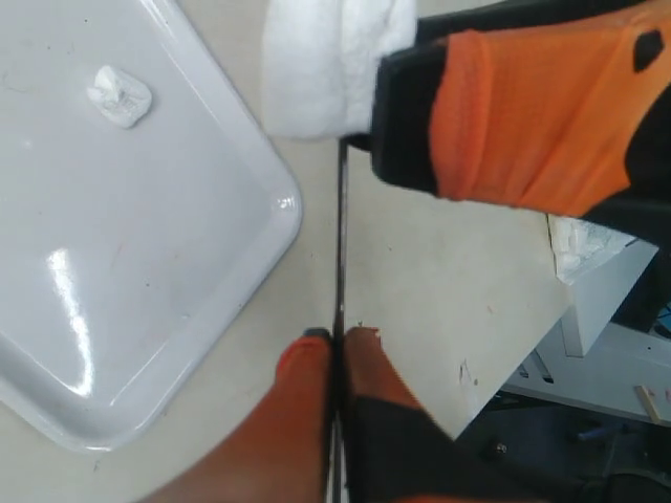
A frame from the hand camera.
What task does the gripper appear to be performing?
The gripper appears to be handling a piece of white, cloth-like material beside a tray.
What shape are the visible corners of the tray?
Rounded
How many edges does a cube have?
Twelve edges
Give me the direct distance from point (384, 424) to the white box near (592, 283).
As the crow flies, point (384, 424) to the white box near (592, 283) is 0.862 m.
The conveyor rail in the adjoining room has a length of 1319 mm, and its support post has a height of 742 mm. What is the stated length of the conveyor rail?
1319 mm
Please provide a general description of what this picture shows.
The picture shows a black and orange gripper holding a white, soft-looking item above a pale table, with a white tray containing a small crumpled white piece on the left.
